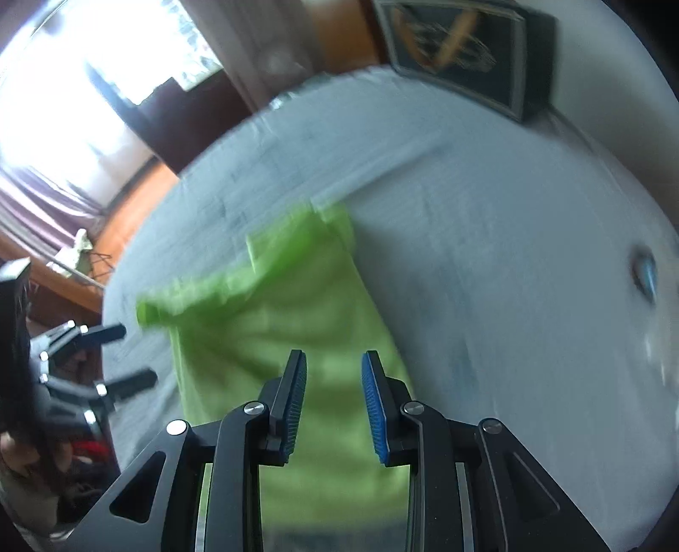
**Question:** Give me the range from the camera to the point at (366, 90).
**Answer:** 33.9 centimeters

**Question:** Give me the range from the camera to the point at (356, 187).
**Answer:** 24.5 centimeters

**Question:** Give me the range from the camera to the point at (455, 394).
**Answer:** 15.0 centimeters

